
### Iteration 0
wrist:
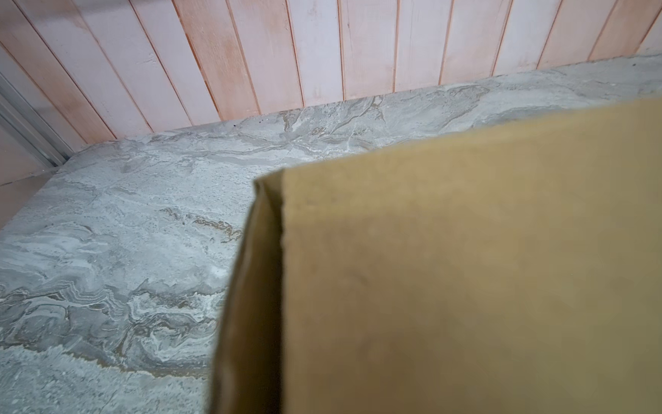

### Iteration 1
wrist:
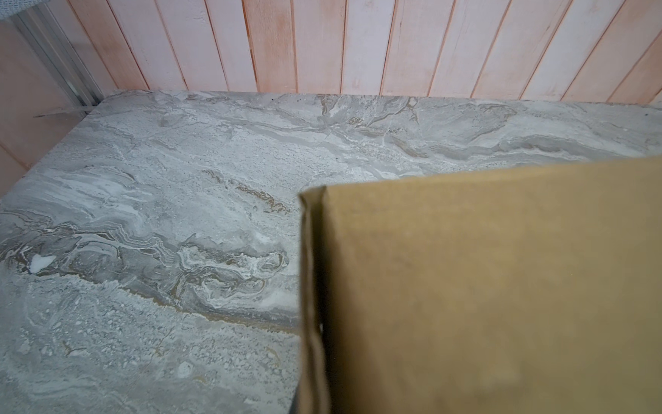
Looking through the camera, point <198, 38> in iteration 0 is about 35 cm away.
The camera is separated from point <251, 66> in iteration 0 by 38 cm.
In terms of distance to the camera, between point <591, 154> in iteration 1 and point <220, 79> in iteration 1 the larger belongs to point <220, 79> in iteration 1.
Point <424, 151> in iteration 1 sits 34 cm from the camera.
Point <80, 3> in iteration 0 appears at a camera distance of 32 cm.
